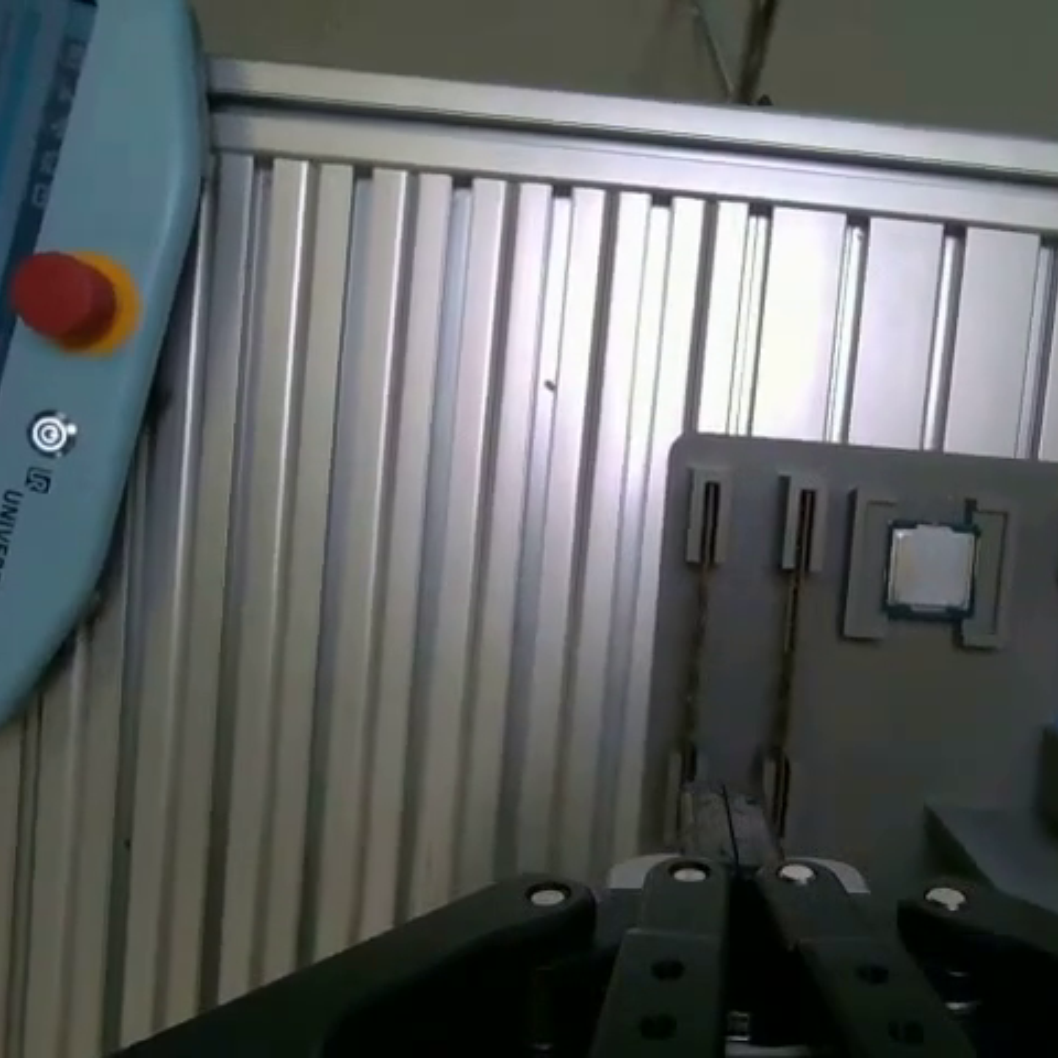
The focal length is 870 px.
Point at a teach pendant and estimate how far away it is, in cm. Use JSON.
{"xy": [56, 333], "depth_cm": 29.6}
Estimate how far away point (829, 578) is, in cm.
34.5
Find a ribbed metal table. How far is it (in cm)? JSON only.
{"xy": [463, 552], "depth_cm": 35.4}
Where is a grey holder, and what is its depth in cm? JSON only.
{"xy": [926, 728], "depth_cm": 35.1}
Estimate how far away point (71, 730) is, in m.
0.357
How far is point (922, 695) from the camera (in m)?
0.350
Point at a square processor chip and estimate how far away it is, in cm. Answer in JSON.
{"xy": [931, 569], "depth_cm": 33.6}
